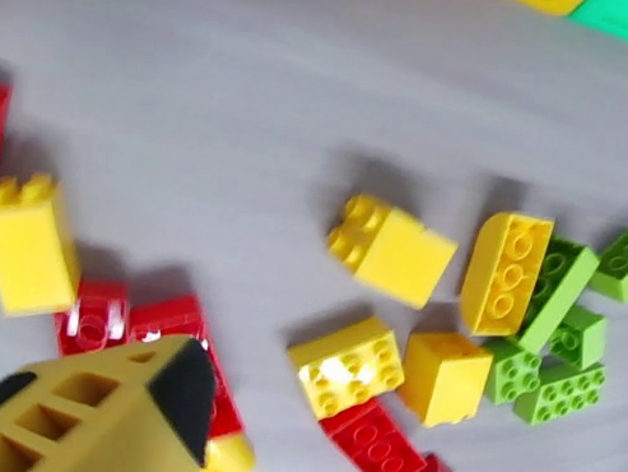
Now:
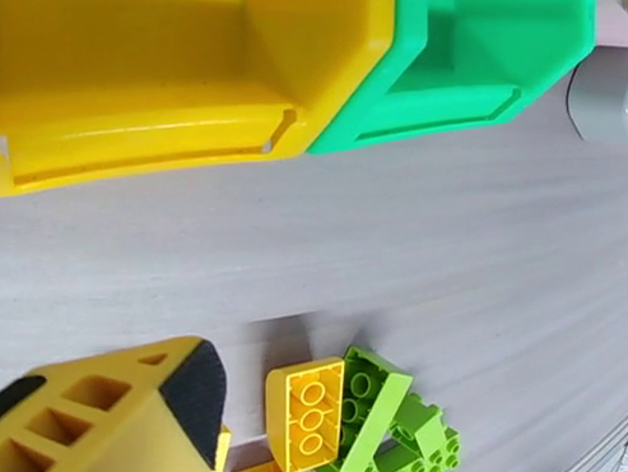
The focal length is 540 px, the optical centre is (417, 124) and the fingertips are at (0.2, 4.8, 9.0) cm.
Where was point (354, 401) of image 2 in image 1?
[544, 278]
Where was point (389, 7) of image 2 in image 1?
out of view
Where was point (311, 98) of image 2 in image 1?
out of view
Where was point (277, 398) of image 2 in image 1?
[490, 244]
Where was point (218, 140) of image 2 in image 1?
out of view
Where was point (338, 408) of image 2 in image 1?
[534, 274]
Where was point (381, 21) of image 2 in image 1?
out of view
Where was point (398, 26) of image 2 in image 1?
out of view
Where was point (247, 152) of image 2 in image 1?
out of view
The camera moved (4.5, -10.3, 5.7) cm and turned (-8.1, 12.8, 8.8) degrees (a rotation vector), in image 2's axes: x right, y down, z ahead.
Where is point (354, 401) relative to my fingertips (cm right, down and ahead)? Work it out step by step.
In image 1: (544, 278)
Lens distortion: too large to triangulate
Depth by eye ≈ 23.6 cm
Right of the camera ≈ -3.1 cm
Down from the camera ≈ 13.6 cm
From the fingertips = (right, down, depth) - fingertips = (-3.1, 13.6, 23.6) - (0.2, 4.8, 9.0) = (-3.3, 8.8, 14.6) cm
Between the fingers? no
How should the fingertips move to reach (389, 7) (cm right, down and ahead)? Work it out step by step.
In image 1: out of view, so can't triangulate
Depth by eye ≈ 14.7 cm
Right of the camera = (x - centre x) · depth / focal length = (389 - 417) · 14.7 / 540 = -0.8 cm
Down from the camera = (y - centre y) · depth / focal length = (7 - 124) · 14.7 / 540 = -3.2 cm
From the fingertips = (right, down, depth) - fingertips = (-0.8, -3.2, 14.7) - (0.2, 4.8, 9.0) = (-1.0, -8.0, 5.7) cm
Between the fingers? no
